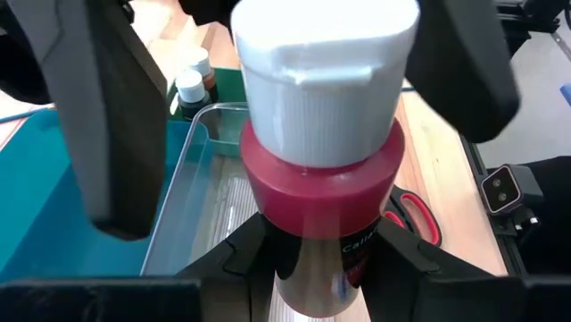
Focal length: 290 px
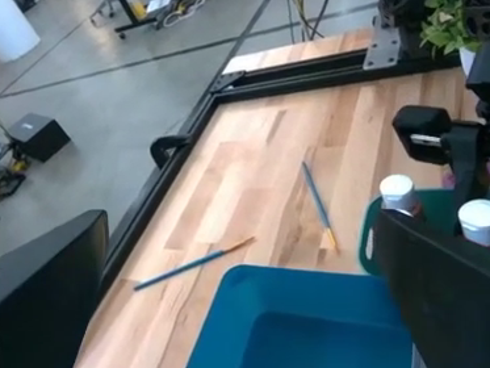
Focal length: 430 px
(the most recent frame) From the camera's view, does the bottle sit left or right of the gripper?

right

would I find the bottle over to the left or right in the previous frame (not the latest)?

left

